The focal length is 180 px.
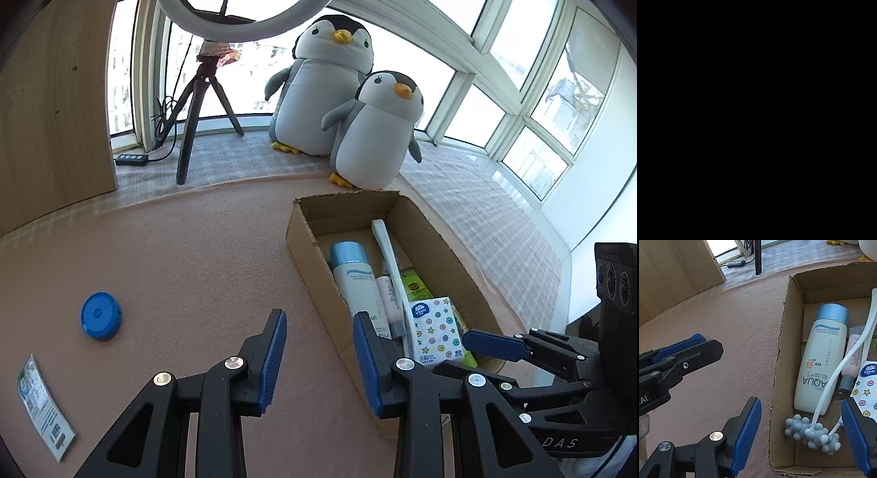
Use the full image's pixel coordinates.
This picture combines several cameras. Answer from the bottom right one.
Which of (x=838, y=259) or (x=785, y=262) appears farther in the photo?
(x=785, y=262)

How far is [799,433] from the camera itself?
154mm

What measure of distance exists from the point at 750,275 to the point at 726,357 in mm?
237

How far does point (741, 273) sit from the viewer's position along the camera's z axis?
46.1 cm

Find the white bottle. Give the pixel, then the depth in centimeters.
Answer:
(823, 361), 19.3 centimeters

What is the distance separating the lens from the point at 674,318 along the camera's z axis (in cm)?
51.7

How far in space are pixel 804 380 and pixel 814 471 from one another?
9.8cm

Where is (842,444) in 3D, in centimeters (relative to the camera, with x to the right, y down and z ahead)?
(8.6, 9.4, 16.6)

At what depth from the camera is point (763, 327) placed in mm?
312

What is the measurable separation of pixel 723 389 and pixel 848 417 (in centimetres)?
22.4

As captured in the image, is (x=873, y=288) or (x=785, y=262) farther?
(x=785, y=262)

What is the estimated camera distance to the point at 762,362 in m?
0.275

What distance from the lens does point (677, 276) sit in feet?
1.588

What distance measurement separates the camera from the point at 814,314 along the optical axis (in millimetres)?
268

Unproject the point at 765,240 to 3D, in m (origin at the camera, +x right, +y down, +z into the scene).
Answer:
(0.003, -0.367, 0.489)

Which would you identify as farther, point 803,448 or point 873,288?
point 873,288

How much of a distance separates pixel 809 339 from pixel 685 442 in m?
0.261

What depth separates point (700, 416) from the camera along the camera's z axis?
28.5 cm
